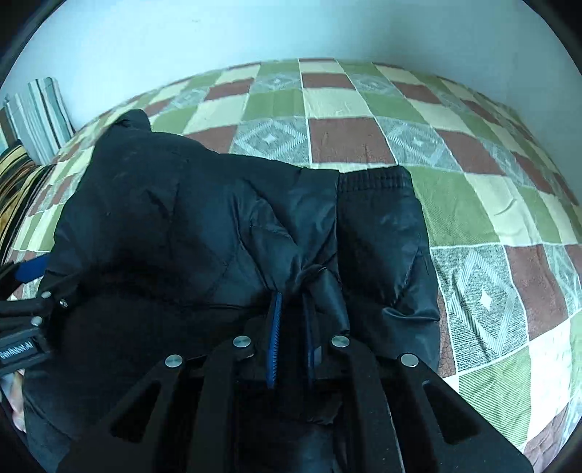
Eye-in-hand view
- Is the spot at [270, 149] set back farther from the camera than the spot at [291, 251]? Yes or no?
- Yes.
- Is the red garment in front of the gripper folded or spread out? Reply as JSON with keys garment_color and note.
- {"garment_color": "black", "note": "The garment in front of the gripper is black, not red."}
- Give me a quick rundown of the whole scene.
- A dark, bunched-up garment lies on a patchwork-style cover with green, brown and cream patches. Black gripper parts with visible screws reach in from the bottom and left. There's some striped fabric at the left edge and a pale surface behind.
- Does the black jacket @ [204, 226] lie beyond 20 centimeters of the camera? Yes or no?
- No.
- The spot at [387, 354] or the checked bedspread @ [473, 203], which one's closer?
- Depth-wise, of the checked bedspread @ [473, 203] and the spot at [387, 354], the nearer is the spot at [387, 354].
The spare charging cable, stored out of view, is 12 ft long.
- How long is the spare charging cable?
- The spare charging cable is 12 ft long.
